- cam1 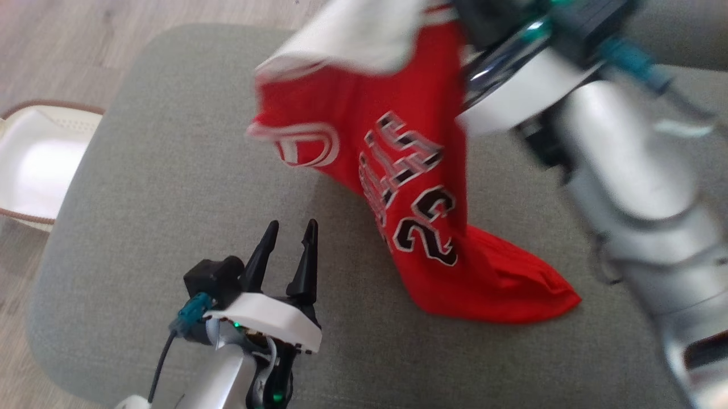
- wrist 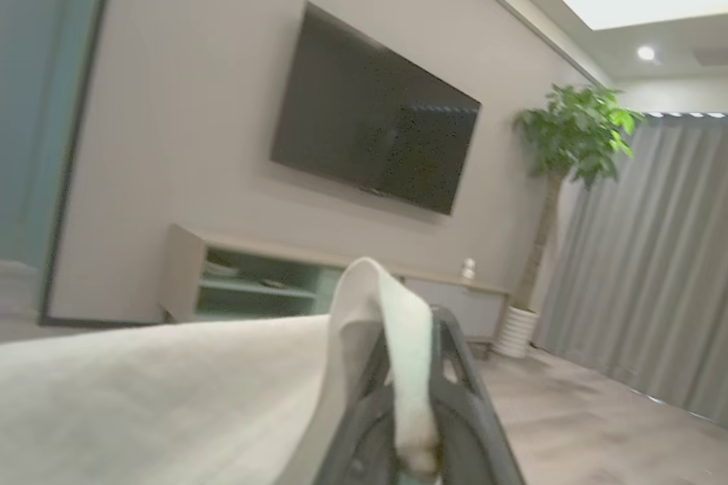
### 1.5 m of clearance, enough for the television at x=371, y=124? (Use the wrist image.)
Yes

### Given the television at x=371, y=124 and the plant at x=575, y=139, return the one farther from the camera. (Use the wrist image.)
The plant

